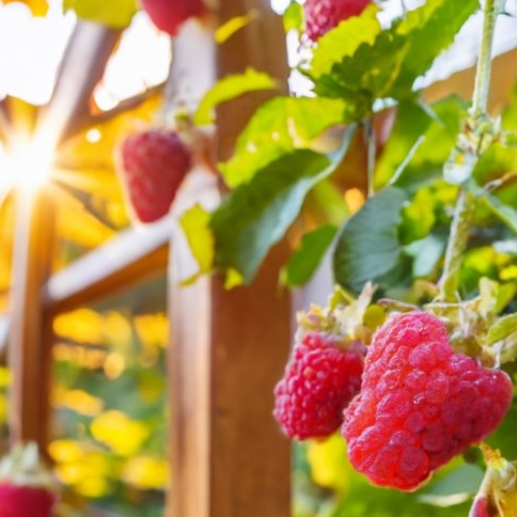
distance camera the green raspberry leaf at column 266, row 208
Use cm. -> The camera is 20.5 centimetres from the green raspberry leaf at column 266, row 208.
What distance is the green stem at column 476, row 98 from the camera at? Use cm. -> Estimated at 16.8 centimetres.
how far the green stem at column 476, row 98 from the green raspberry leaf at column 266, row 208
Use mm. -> Estimated: 45 millimetres.
